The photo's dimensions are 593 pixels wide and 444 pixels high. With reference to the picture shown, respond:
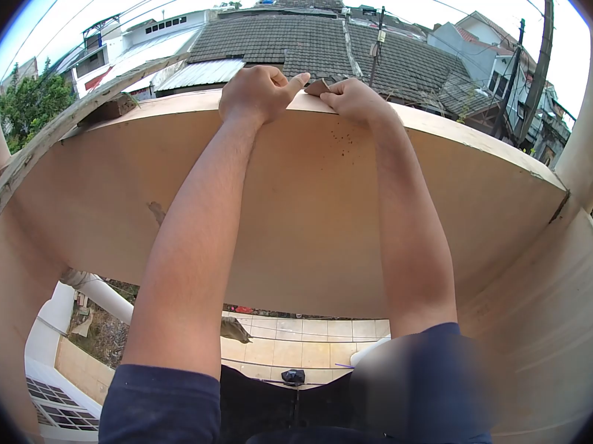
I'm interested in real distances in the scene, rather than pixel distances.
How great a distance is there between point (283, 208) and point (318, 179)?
0.396 ft

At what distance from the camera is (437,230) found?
234mm

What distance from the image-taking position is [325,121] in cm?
32.7

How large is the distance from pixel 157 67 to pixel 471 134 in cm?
85.7

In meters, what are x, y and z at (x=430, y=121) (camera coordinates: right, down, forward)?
(0.261, -0.196, 0.355)

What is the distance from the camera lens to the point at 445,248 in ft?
0.751

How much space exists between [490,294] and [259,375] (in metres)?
2.795

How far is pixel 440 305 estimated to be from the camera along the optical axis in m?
0.215

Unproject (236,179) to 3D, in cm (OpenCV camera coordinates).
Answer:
(-6.4, -4.5, 23.6)

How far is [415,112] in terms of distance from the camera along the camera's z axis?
1.246 ft

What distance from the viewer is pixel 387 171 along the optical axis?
0.265 metres

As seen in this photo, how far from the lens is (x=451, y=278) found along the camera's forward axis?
223 mm

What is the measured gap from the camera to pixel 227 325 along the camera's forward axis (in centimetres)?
140.6

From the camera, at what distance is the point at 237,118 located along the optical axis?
0.866 ft

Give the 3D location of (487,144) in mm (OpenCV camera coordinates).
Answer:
(424, -173, 348)
